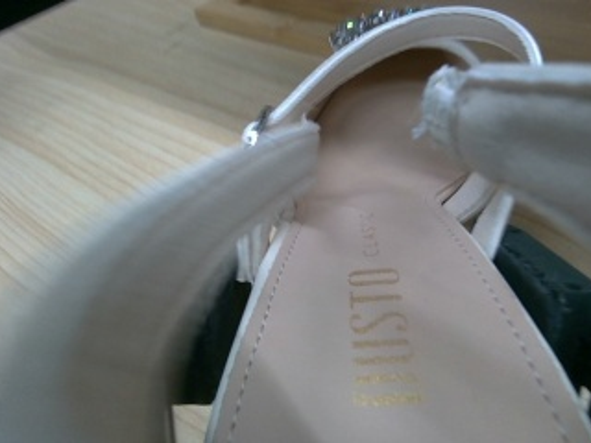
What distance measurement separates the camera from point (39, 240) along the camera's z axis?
17.9cm

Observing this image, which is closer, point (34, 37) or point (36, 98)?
point (36, 98)

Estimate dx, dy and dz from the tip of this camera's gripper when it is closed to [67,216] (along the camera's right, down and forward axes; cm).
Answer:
(-11.8, -0.8, 7.4)

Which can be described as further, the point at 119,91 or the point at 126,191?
the point at 119,91

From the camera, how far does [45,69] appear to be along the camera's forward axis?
0.292m

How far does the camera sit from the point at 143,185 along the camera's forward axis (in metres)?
0.191

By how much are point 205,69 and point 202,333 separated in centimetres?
21.7

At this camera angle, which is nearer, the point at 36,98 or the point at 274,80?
the point at 274,80

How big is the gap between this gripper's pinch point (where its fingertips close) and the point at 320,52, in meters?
0.164

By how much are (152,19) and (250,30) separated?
101 millimetres

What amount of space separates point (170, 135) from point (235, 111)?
3.6 cm

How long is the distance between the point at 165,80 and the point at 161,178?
0.091 meters

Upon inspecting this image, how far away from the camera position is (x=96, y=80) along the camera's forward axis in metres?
0.266

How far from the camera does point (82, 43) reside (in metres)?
0.310

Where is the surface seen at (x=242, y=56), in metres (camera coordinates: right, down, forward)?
(-0.033, -0.104, 0.255)

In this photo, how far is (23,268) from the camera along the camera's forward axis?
0.557 feet

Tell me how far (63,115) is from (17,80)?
0.077 m

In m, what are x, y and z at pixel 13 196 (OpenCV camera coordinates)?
(-0.135, -0.012, 0.202)

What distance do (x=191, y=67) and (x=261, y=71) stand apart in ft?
0.160

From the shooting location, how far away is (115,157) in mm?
209

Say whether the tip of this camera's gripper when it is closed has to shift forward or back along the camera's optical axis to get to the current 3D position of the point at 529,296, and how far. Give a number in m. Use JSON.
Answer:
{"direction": "back", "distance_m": 0.042}

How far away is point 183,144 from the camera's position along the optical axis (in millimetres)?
206

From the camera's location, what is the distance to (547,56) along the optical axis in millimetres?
194

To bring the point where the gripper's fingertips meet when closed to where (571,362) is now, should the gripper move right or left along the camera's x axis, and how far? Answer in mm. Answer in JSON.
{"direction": "right", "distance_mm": 30}

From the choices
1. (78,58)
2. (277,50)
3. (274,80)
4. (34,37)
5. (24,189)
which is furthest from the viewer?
(34,37)

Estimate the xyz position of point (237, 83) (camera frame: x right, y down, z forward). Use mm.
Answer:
(-33, -79, 234)

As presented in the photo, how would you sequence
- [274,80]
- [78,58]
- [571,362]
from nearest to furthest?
[571,362]
[274,80]
[78,58]
